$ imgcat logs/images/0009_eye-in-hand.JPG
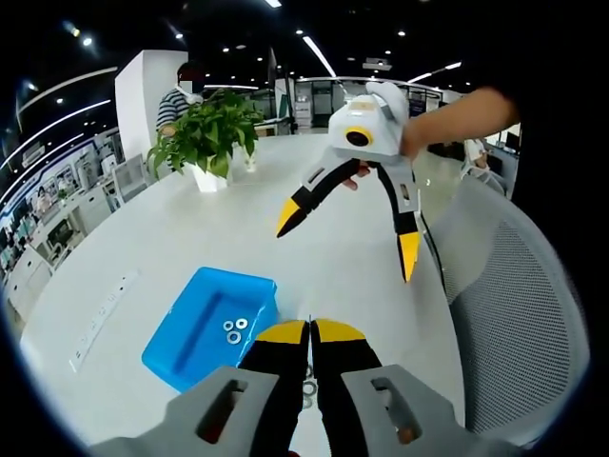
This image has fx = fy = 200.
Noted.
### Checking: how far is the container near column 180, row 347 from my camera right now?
Judging by eye, the container near column 180, row 347 is 189 millimetres from the camera.

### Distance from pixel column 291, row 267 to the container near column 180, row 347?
Straight-line distance, the container near column 180, row 347 to pixel column 291, row 267: 218 millimetres.

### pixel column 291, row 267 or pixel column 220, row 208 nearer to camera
Looking at pixel column 291, row 267 and pixel column 220, row 208, what sits nearer the lens is pixel column 291, row 267.

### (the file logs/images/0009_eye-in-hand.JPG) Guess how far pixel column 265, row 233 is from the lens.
In camera coordinates, pixel column 265, row 233 has a depth of 411 millimetres.

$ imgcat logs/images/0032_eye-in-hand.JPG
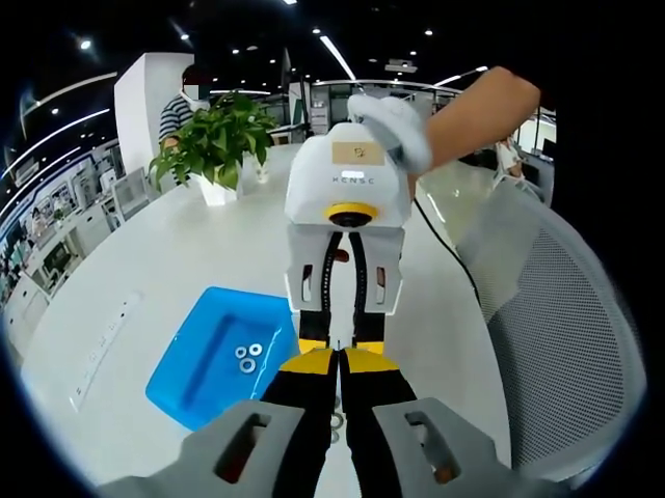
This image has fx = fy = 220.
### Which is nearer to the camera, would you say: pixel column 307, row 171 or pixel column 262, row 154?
Out of pixel column 307, row 171 and pixel column 262, row 154, closest to the camera is pixel column 307, row 171.

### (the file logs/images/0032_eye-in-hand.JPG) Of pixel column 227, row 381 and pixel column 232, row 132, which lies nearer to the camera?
Of pixel column 227, row 381 and pixel column 232, row 132, the shallower in depth is pixel column 227, row 381.

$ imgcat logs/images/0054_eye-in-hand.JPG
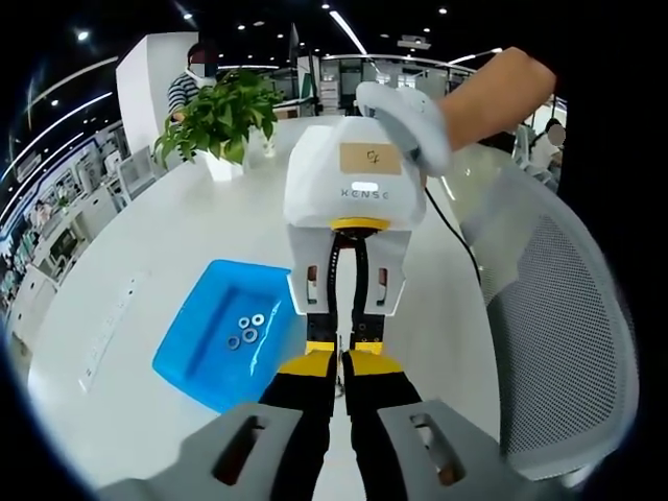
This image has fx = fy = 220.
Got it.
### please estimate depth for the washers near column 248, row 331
The scene depth at the washers near column 248, row 331 is 235 millimetres.

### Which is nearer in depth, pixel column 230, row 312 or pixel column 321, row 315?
When pixel column 230, row 312 and pixel column 321, row 315 are compared by distance to the camera, the closer is pixel column 321, row 315.

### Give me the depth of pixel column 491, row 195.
Relative to the camera, pixel column 491, row 195 sits at a depth of 314 millimetres.

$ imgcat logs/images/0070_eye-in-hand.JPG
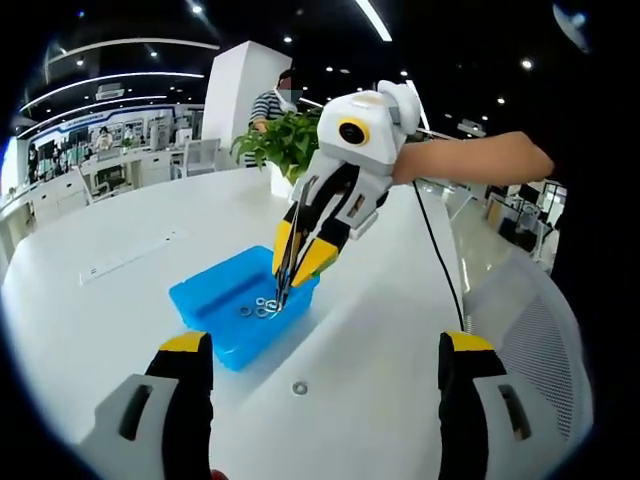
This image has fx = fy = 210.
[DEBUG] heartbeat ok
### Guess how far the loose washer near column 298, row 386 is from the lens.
From the viewpoint of this photo, the loose washer near column 298, row 386 is 184 millimetres away.

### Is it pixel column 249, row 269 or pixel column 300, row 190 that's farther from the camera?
Between pixel column 249, row 269 and pixel column 300, row 190, the more distant from the lens is pixel column 249, row 269.

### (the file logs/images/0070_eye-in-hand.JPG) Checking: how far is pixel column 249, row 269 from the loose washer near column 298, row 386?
In the real scene, pixel column 249, row 269 and the loose washer near column 298, row 386 are separated by 195 millimetres, point to point.

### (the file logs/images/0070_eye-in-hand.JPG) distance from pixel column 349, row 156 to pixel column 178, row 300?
The Euclidean distance from pixel column 349, row 156 to pixel column 178, row 300 measures 251 millimetres.

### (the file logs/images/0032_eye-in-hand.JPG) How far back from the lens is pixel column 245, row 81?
The scene depth at pixel column 245, row 81 is 3798 millimetres.

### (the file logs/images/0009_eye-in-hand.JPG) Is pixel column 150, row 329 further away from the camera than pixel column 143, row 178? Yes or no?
No.

